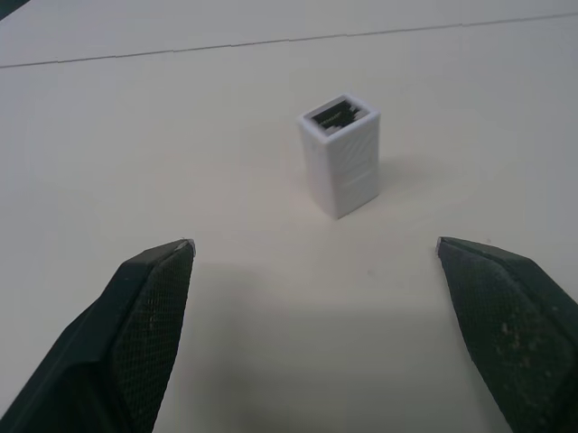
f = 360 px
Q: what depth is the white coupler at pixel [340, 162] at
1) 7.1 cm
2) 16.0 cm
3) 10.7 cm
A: 3)
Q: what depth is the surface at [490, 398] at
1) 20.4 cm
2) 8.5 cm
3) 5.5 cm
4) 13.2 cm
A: 2)
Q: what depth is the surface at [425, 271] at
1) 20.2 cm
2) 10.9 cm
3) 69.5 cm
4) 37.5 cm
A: 2)
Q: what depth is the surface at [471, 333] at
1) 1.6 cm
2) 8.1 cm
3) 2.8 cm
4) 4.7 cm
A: 2)
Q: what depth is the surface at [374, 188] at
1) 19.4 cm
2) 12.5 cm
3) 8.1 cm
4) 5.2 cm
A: 2)
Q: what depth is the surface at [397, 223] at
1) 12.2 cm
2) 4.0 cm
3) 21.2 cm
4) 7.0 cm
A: 1)
